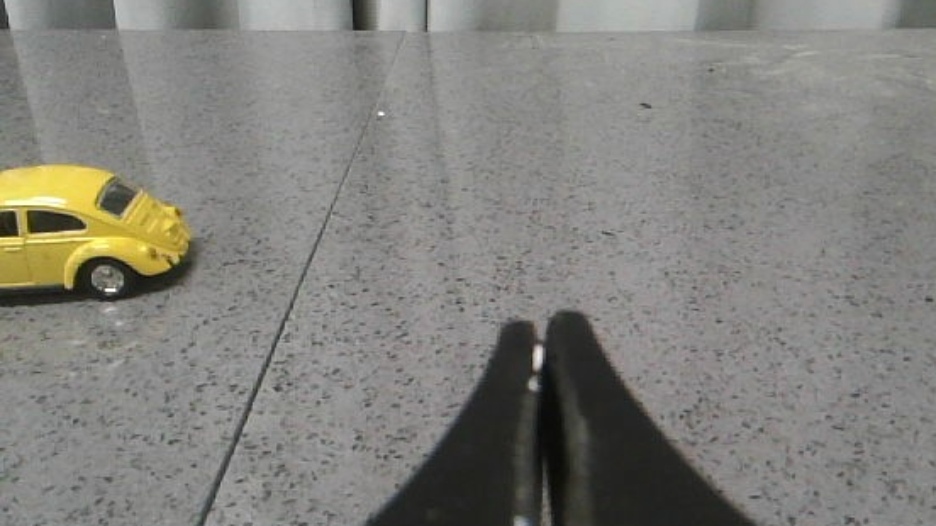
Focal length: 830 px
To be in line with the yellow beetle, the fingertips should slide 17.0 cm left.
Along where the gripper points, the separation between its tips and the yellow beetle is 17.6 cm.
